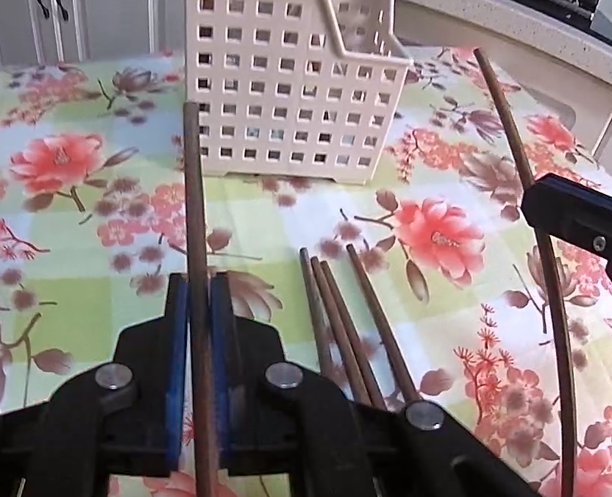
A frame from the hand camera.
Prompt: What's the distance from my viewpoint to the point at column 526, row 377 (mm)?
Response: 257 mm

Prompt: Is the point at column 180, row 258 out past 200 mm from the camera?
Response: yep

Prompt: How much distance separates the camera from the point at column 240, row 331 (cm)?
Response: 9.1 cm

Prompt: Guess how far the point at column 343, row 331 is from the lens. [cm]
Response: 25.5 cm

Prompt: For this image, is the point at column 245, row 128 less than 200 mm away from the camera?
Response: nope

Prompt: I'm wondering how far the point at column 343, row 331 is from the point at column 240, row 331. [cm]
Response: 17.0 cm

